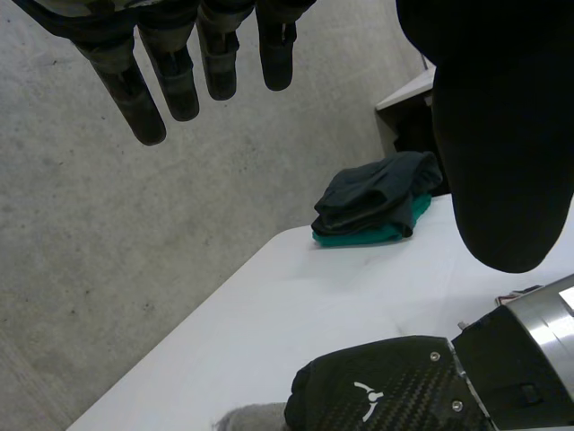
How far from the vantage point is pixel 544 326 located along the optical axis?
170mm

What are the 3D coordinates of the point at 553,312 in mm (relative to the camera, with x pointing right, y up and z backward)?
(132, -47, -173)

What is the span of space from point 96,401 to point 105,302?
0.559 feet

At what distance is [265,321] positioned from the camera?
23.40 inches

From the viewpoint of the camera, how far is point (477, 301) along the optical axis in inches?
16.39

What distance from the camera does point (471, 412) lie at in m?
0.177

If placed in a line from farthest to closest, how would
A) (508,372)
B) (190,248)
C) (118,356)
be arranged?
(190,248), (118,356), (508,372)

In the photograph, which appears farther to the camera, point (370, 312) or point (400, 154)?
point (400, 154)

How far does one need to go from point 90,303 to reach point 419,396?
620 millimetres

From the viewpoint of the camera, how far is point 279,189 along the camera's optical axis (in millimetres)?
1083

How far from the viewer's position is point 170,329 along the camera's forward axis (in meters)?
0.740

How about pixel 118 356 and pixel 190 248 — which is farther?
pixel 190 248

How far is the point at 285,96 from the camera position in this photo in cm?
118.7

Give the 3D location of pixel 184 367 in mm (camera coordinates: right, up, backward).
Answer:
(-171, -246, -577)

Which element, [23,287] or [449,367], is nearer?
[449,367]

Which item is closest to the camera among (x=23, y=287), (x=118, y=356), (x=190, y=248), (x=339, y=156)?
(x=23, y=287)

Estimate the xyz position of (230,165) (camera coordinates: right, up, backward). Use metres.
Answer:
(-0.155, 0.142, -0.947)

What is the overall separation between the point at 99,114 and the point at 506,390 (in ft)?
2.553

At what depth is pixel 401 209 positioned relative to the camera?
2.008 ft

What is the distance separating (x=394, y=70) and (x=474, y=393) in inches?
84.43

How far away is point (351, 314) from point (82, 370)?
1.561 feet

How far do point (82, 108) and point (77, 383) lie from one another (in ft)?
1.662

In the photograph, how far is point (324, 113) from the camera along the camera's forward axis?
1.360 meters
